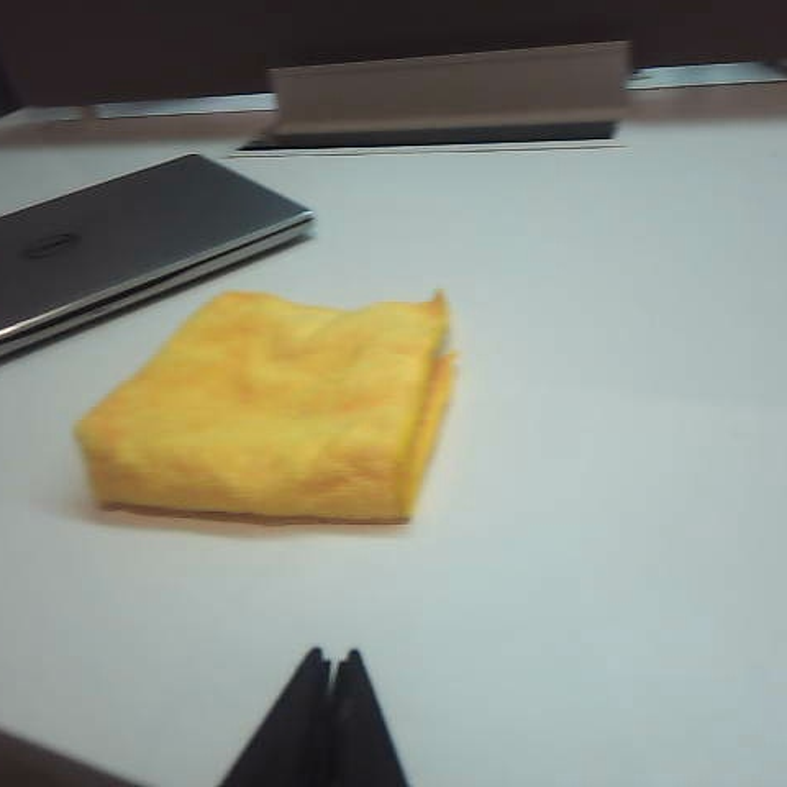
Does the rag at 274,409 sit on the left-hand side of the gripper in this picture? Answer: yep
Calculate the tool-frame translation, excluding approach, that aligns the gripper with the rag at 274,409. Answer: left by 57 millimetres; down by 106 millimetres
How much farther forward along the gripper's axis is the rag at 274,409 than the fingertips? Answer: 227 millimetres
